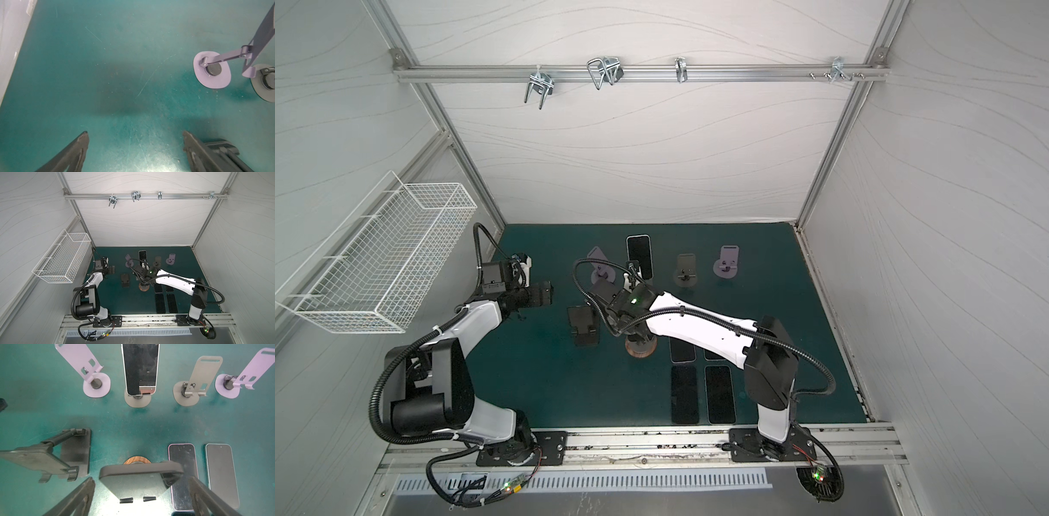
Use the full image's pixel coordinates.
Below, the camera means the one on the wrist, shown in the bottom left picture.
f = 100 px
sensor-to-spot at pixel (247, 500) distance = 24 centimetres
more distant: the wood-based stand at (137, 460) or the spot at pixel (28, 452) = The wood-based stand at (137, 460)
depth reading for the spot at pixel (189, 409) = 30 centimetres
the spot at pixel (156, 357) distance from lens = 20 centimetres
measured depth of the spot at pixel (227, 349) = 36 centimetres
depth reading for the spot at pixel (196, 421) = 29 centimetres
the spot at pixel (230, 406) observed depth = 30 centimetres
